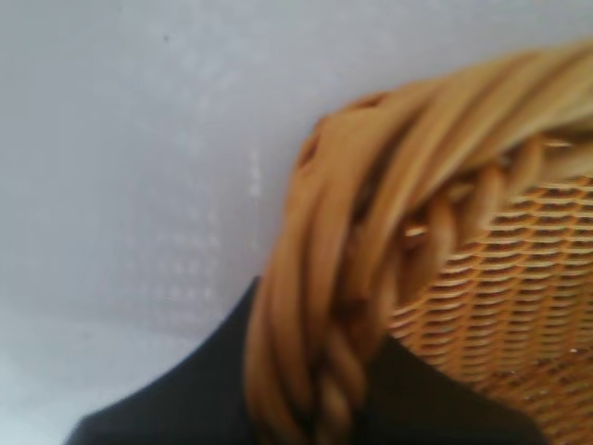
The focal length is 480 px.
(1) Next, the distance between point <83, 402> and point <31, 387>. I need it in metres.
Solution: 0.019 meters
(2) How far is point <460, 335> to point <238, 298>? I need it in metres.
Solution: 0.083 meters
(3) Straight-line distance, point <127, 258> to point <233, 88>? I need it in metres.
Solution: 0.064 meters
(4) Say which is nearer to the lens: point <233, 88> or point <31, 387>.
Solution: point <233, 88>
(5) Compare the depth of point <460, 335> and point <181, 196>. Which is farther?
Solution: point <460, 335>
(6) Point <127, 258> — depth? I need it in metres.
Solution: 0.153 meters
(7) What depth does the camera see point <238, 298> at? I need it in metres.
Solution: 0.175 meters
